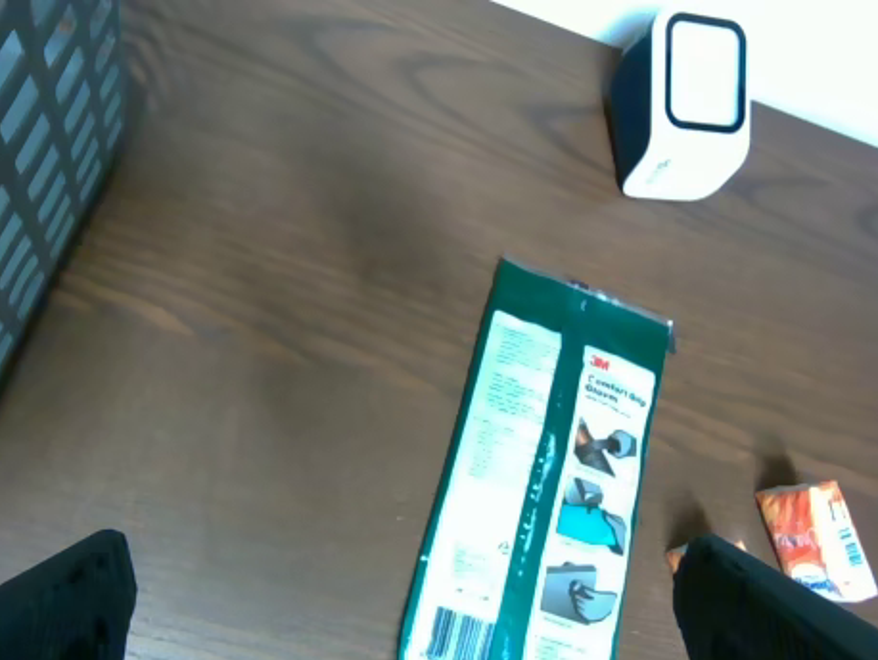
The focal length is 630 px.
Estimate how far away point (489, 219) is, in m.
0.47
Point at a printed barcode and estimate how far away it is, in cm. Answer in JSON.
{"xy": [459, 645], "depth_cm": 36.3}
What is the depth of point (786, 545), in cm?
42.8
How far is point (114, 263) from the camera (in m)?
0.39
